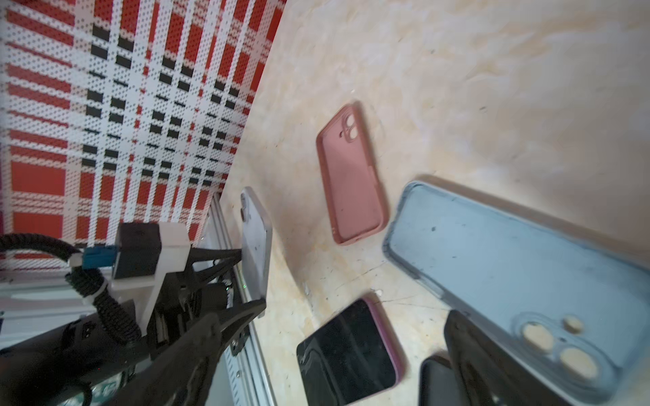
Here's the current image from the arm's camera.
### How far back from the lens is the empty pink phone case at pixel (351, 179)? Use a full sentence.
The distance from the camera to the empty pink phone case at pixel (351, 179) is 269 millimeters.

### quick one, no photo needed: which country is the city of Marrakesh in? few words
Morocco

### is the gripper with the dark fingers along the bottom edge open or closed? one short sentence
It is open, with its fingers spread apart.

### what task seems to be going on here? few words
handling phones and phone cases

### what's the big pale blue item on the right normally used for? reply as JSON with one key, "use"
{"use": "protecting a phone"}

